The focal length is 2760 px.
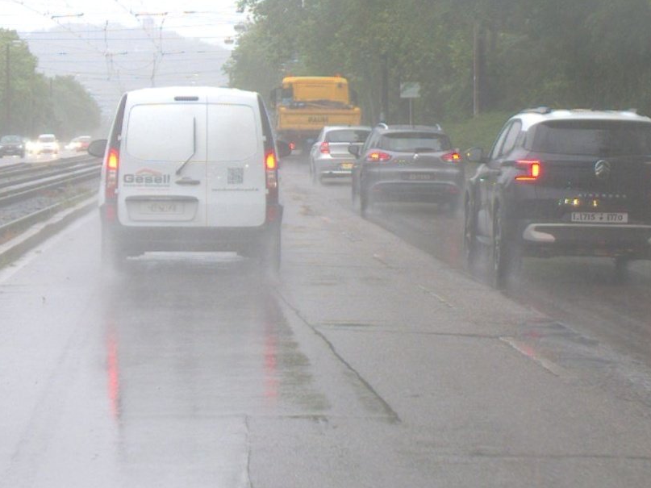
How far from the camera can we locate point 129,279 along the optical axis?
994 inches

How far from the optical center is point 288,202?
25486mm

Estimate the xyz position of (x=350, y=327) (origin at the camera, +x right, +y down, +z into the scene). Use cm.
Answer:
(18, 60, 2021)

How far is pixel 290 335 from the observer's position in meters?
25.4

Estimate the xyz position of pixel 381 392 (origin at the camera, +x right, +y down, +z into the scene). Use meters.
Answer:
(0.31, 0.82, 15.57)

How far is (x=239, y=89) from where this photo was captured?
83.6 ft

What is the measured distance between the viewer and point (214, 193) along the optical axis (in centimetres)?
2540

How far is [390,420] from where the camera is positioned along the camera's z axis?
1392 cm

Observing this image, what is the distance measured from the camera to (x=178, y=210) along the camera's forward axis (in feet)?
83.3

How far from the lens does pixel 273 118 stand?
25512 mm

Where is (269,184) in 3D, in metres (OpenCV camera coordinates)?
(-0.52, -0.55, 25.45)

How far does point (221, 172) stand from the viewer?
2543 cm
